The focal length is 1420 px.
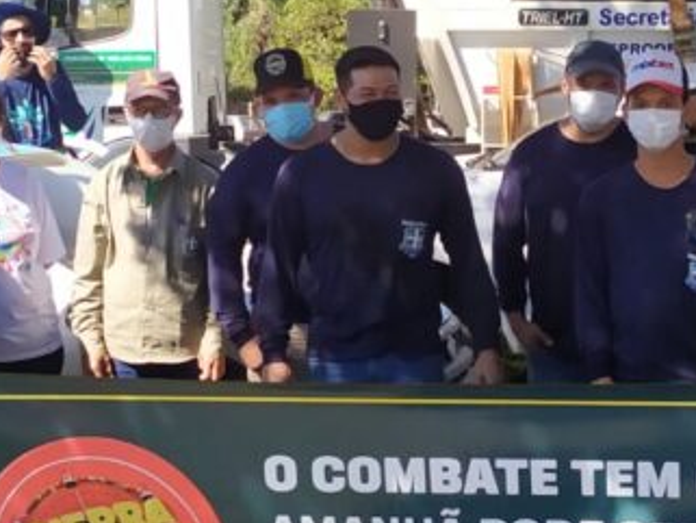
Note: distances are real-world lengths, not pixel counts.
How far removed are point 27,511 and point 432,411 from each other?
1.14 meters

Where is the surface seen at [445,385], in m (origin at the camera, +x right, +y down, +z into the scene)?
(0.26, 0.32, 3.68)

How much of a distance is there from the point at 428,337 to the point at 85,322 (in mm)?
1206

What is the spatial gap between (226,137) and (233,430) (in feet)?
16.3

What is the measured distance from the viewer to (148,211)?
184 inches

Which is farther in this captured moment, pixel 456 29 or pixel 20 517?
pixel 456 29

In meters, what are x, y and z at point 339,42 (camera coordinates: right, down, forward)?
(-0.20, -6.01, 38.89)

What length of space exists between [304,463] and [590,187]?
1114 millimetres

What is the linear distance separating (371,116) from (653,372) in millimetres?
1106

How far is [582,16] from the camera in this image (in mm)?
7319

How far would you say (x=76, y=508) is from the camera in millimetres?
3916

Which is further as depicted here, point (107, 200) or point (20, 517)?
point (107, 200)

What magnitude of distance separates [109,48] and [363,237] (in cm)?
506

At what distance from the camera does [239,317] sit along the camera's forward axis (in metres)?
4.37

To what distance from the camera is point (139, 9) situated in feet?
28.7

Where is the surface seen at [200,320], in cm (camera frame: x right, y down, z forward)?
(-48, 19, 471)

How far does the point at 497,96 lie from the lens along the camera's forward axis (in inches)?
297

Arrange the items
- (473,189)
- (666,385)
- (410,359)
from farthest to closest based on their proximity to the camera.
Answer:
(473,189) > (410,359) > (666,385)

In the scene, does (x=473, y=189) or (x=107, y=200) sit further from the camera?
(x=473, y=189)

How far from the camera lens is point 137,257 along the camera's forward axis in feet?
15.3

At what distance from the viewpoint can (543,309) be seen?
14.8 feet

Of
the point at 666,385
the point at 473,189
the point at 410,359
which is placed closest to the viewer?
the point at 666,385

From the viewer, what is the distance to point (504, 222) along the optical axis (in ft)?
14.6
